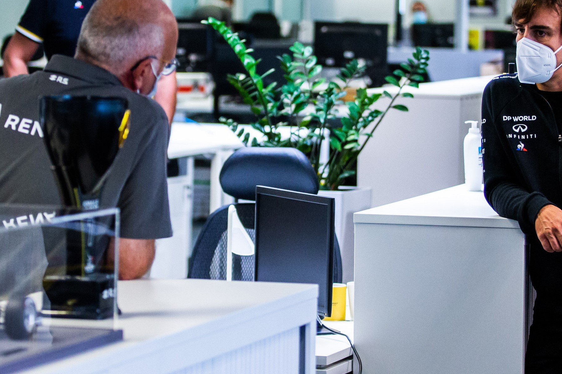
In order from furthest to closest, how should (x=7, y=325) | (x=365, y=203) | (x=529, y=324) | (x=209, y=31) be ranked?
(x=209, y=31)
(x=365, y=203)
(x=529, y=324)
(x=7, y=325)

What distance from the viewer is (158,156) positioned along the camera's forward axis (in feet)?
8.62

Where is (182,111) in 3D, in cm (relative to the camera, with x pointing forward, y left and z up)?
(1044, 73, 56)

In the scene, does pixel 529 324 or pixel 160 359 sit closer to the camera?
pixel 160 359

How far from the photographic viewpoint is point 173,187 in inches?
265

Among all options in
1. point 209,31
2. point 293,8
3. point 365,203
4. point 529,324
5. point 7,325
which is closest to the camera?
point 7,325

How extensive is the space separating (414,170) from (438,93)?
0.92ft

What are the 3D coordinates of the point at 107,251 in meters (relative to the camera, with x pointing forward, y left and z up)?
(2.23, 0.27, -0.10)

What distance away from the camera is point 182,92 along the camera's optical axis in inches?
436

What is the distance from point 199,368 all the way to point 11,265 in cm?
42

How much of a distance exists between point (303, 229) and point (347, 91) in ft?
6.95

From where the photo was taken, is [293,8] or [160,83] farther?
[293,8]

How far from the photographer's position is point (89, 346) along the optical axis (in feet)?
6.87

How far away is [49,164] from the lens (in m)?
2.55

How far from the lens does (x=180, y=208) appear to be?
6789 mm

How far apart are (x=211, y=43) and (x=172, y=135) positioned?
4243mm

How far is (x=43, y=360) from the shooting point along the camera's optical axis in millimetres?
1996

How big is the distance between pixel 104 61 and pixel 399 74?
1944mm

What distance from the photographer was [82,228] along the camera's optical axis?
7.22ft

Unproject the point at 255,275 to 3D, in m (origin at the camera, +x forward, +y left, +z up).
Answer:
(3.40, 0.06, -0.21)

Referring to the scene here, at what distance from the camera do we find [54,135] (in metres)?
2.28

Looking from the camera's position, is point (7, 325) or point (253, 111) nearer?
point (7, 325)

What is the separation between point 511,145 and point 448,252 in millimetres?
288
